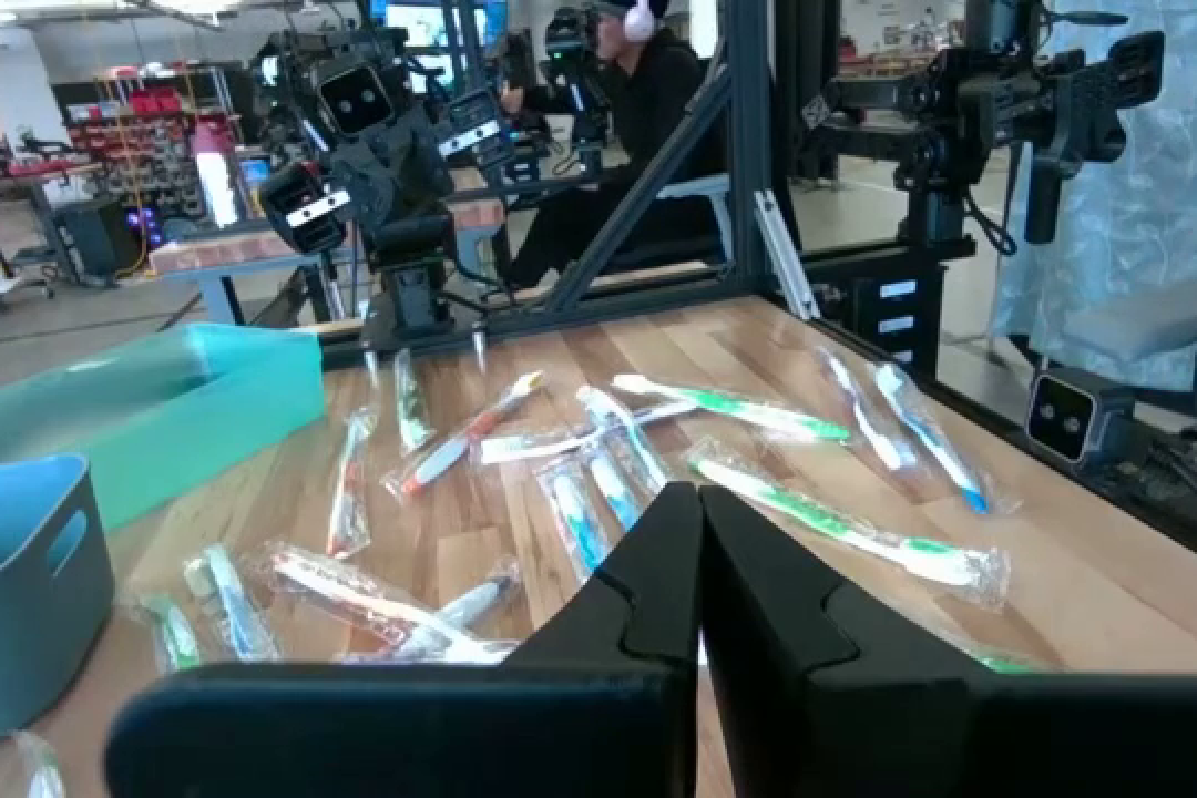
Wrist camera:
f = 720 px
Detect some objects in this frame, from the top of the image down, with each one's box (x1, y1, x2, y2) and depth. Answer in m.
1. wrapped toothbrush: [818, 346, 920, 472]; 0.492 m
2. wrapped toothbrush: [392, 348, 434, 457]; 0.575 m
3. wrapped toothbrush: [871, 364, 1017, 514]; 0.534 m
4. wrapped toothbrush: [383, 372, 543, 501]; 0.512 m
5. wrapped toothbrush: [612, 375, 851, 443]; 0.505 m
6. wrapped toothbrush: [576, 386, 669, 497]; 0.546 m
7. wrapped toothbrush: [477, 401, 696, 466]; 0.513 m
8. wrapped toothbrush: [326, 406, 377, 559]; 0.447 m
9. wrapped toothbrush: [687, 439, 1011, 610]; 0.340 m
10. wrapped toothbrush: [581, 443, 643, 532]; 0.475 m
11. wrapped toothbrush: [536, 461, 610, 583]; 0.462 m
12. wrapped toothbrush: [184, 543, 282, 663]; 0.402 m
13. wrapped toothbrush: [255, 543, 481, 658]; 0.386 m
14. wrapped toothbrush: [392, 556, 521, 661]; 0.381 m
15. wrapped toothbrush: [133, 594, 204, 674]; 0.354 m

